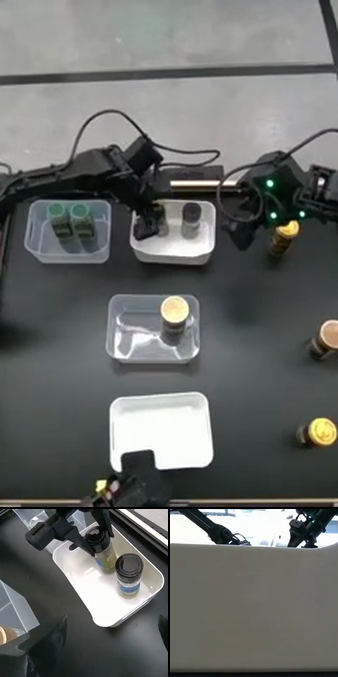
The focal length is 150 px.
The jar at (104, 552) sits 11.0 inches from the camera.
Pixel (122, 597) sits 12.7 inches from the camera.
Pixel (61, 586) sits 15.2 inches from the camera.
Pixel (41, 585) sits 15.9 inches from the camera.
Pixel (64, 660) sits 12.5 inches from the camera.
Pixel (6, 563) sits 18.3 inches from the camera.
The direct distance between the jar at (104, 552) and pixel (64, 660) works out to 9.2 inches.
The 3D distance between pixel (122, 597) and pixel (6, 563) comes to 13.9 inches.
